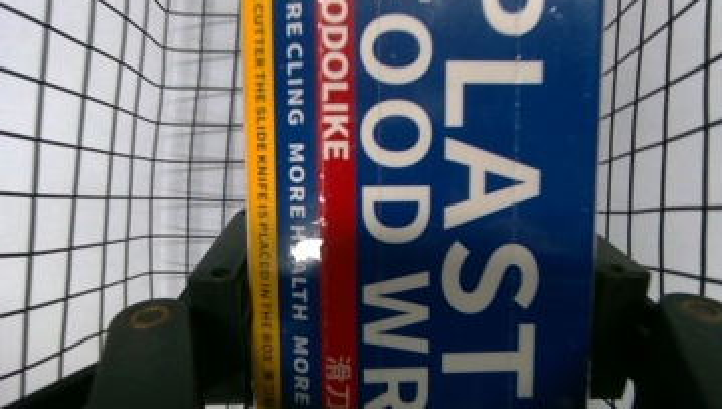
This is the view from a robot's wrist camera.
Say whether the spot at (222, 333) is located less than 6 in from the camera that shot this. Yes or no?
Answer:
yes
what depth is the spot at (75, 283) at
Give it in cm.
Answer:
17.1 cm.
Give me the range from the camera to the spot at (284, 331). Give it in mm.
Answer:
Its depth is about 62 mm.
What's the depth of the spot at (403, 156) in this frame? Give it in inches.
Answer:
About 2.3 in.
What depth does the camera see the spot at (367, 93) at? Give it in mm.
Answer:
Around 57 mm.
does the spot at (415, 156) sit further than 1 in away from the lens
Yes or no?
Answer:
yes
